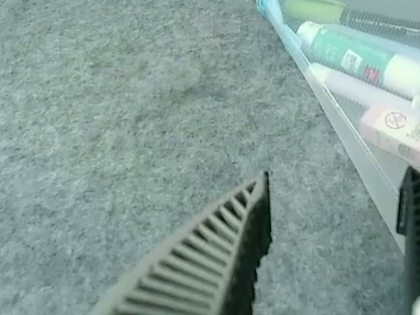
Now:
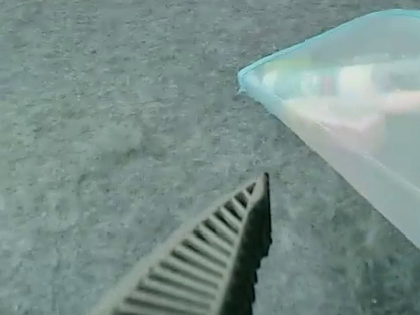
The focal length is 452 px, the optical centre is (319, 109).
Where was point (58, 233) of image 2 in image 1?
[113, 175]
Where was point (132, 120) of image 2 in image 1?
[191, 56]
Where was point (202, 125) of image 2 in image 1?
[266, 63]
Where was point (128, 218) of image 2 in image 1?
[185, 163]
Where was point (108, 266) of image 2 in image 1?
[163, 213]
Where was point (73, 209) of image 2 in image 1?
[129, 151]
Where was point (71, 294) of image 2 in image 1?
[125, 241]
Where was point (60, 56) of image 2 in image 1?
out of view
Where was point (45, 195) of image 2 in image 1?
[101, 135]
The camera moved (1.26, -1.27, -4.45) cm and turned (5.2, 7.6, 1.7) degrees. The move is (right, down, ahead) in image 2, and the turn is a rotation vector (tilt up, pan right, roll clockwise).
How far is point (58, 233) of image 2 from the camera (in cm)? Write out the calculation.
Match in image 1: (113, 175)
Lens distortion: small
Corrected for the turn = (113, 175) rotated by (-5.2, -7.6, -1.7) degrees = (33, 232)
Shift in x = 33 - 58 = -25 px
Pixels from centre = 33 - 319 = -286 px
Depth = (focal length * move right - pixels from centre * move ahead) / shift = (452 * 1.26 - (-286) * (-4.45)) / (-25) = (569.52 - 1272.7) / (-25) = -703.18 / (-25) = 28.1 cm
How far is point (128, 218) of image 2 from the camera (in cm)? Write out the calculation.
Match in image 1: (185, 163)
Lens distortion: small
Corrected for the turn = (185, 163) rotated by (-5.2, -7.6, -1.7) degrees = (116, 214)
Shift in x = 116 - 128 = -12 px
Pixels from centre = 116 - 319 = -203 px
Depth = (focal length * move right - pixels from centre * move ahead) / shift = (452 * 1.26 - (-203) * (-4.45)) / (-12) = (569.52 - 903.35) / (-12) = -333.83 / (-12) = 27.8 cm
